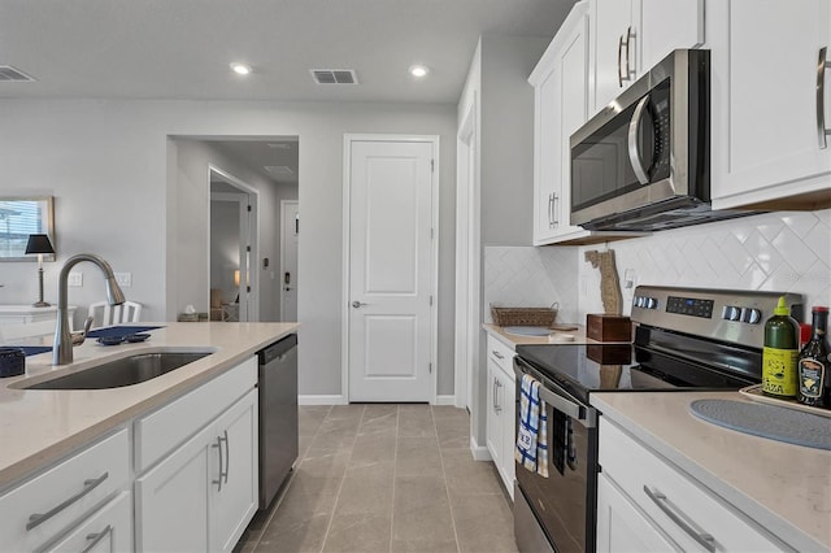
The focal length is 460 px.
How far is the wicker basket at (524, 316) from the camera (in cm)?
266.2
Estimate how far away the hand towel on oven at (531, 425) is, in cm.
158.7
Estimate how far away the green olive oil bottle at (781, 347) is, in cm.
114.9
